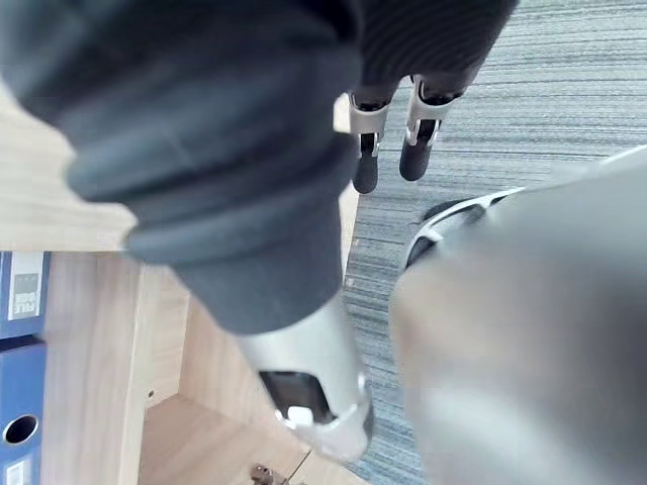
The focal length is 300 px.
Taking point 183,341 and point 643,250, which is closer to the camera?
point 643,250

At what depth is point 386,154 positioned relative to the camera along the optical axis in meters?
0.606

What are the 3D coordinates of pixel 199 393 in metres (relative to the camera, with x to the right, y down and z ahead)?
(-0.259, 0.315, 0.695)

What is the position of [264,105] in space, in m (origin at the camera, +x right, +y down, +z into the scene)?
(-0.007, -0.021, 0.042)

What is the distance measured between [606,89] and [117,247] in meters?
0.685

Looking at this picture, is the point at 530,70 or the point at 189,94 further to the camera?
the point at 530,70

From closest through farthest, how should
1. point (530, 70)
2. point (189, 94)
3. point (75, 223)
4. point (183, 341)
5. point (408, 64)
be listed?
1. point (189, 94)
2. point (408, 64)
3. point (75, 223)
4. point (530, 70)
5. point (183, 341)

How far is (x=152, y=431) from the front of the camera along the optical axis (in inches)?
22.83

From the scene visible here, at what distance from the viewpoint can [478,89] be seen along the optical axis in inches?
21.16

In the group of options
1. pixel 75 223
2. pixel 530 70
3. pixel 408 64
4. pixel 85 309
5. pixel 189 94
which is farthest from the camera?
pixel 530 70

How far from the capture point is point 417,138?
0.173m

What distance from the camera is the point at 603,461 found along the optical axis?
108 millimetres

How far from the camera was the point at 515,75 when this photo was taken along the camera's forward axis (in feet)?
1.691

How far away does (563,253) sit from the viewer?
145 millimetres

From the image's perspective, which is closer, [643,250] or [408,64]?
[408,64]

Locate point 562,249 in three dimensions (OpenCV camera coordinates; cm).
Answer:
(11.7, -0.3, 14.4)

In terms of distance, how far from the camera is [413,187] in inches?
23.07

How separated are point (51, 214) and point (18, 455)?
267 millimetres

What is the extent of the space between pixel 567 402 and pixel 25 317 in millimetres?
379

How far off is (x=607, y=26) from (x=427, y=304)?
24.27 inches

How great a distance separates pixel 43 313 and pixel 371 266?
0.500 metres

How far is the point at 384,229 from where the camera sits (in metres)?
0.609

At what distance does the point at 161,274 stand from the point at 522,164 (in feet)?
1.867
